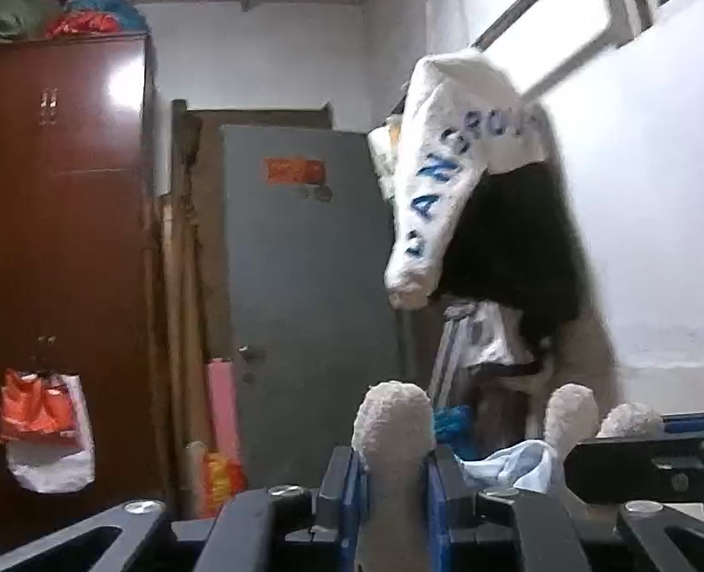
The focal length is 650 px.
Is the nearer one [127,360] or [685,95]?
[685,95]

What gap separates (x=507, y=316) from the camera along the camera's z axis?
1509 millimetres

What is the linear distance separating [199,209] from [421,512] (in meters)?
2.844

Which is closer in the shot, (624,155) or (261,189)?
(624,155)

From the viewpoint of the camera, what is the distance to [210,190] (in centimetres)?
284.2

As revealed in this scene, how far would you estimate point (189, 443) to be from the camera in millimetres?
2562

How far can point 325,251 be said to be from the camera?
2.837m

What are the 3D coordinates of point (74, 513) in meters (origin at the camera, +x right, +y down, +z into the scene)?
(-1.054, 0.837, 2.189)

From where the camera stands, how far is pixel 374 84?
302.4 centimetres

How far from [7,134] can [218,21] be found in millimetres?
1289

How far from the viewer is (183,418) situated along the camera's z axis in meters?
2.589

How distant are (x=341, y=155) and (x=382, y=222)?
1.160ft

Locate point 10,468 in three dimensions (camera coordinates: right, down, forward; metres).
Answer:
(-1.299, 0.668, 2.147)

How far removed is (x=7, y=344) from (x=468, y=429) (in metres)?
1.694

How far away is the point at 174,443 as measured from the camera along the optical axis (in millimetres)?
2534

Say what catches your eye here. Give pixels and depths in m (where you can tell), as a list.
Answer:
- grey door [303,288]: 2.793 m
- light blue garment [521,467]

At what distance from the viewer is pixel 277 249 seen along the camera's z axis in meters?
2.778

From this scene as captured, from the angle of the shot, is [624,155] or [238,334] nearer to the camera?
[624,155]
